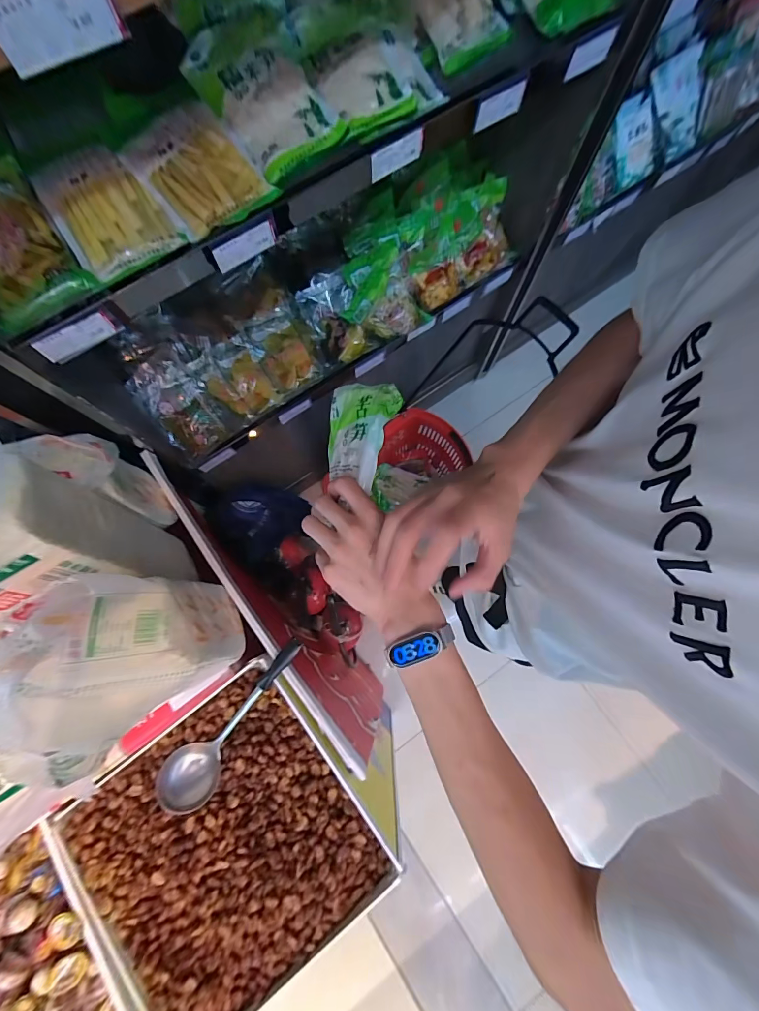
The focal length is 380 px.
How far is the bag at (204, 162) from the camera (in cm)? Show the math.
Edge pixels: (155, 118), (238, 220)
Actual size: about 17.8 cm
Apparent size = sqrt((238 - 155)^2 + (220 - 118)^2) = 132 px
Distance = focal length * actual size / apparent size = 380 * 17.8 / 132 = 51.2 cm
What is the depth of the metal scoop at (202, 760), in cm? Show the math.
Edge pixels: (292, 641), (188, 815)
Actual size: about 33.7 cm
Apparent size = sqrt((292 - 188)^2 + (815 - 641)^2) = 203 px
Distance = focal length * actual size / apparent size = 380 * 33.7 / 203 = 63.1 cm
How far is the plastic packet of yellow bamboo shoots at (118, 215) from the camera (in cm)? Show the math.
Edge pixels: (68, 155), (144, 267)
Actual size: about 18.3 cm
Apparent size = sqrt((144 - 68)^2 + (267 - 155)^2) = 135 px
Distance = focal length * actual size / apparent size = 380 * 18.3 / 135 = 51.5 cm
